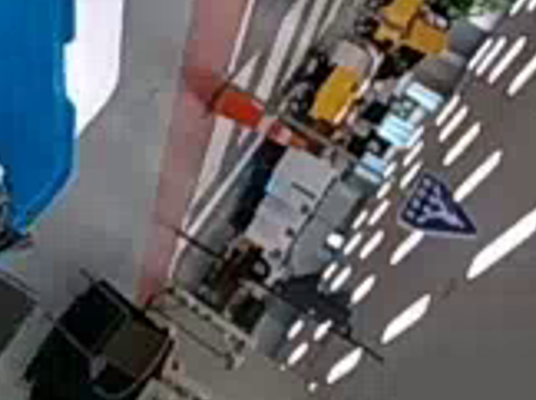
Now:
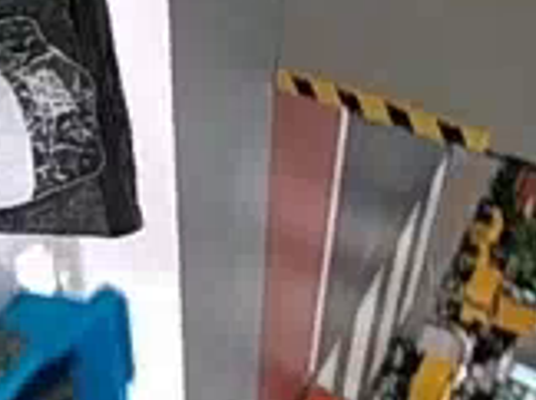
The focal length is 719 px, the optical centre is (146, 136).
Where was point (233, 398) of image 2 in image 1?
[154, 90]
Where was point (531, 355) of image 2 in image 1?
[428, 76]
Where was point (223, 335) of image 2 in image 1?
[151, 30]
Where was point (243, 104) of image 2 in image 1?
out of view
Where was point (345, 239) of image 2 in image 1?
out of view
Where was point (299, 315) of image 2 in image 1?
[227, 18]
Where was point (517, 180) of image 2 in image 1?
out of view
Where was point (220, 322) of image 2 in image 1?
[149, 17]
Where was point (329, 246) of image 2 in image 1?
out of view
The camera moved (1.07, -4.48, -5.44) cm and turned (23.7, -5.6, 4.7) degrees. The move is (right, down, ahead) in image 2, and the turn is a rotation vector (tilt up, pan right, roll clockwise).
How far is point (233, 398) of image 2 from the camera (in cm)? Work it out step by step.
Match in image 1: (154, 90)
Lens distortion: small
Without the rotation = (154, 90) rotated by (-23.7, 5.6, -4.7) degrees = (237, 395)
Shift in x = 237 - 233 = 4 px, too small to triangulate
Depth by eye ~ 372.0 cm
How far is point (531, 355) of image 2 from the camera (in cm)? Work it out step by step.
Match in image 1: (428, 76)
Lens distortion: small
Without the rotation = (428, 76) rotated by (-23.7, 5.6, -4.7) degrees = (536, 358)
Shift in x = 536 - 531 = 5 px, too small to triangulate
Depth by eye ~ 970.9 cm
